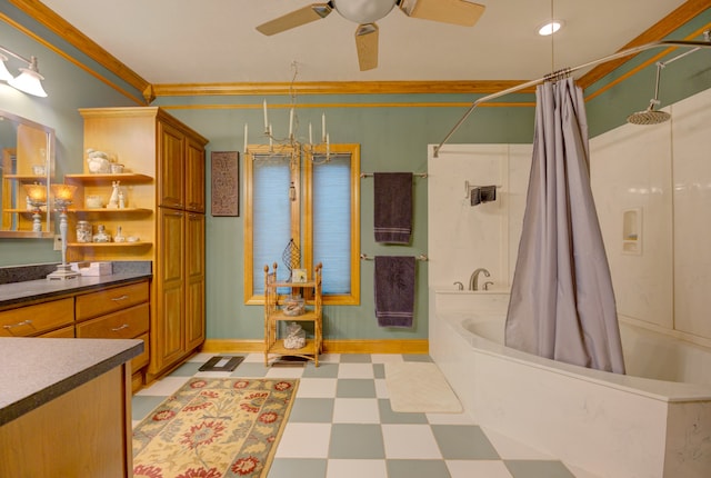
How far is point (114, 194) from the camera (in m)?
2.275
